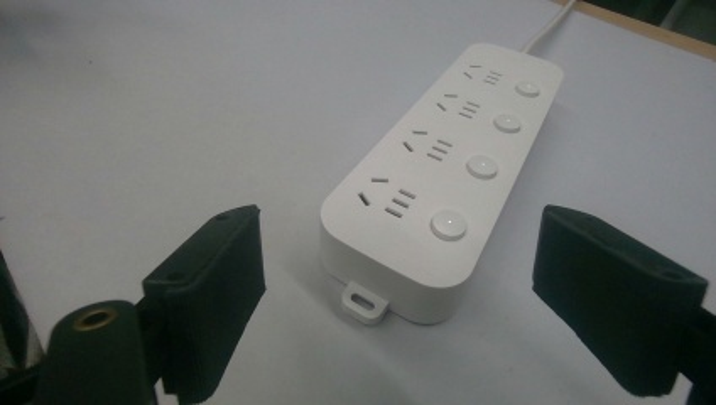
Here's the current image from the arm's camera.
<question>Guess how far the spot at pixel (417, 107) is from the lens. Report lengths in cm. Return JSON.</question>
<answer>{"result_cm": 20.7}</answer>
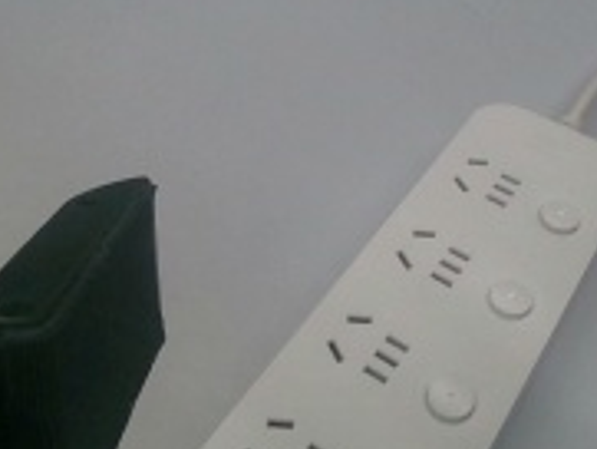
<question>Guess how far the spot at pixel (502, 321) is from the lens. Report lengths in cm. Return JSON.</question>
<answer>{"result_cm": 23.1}</answer>
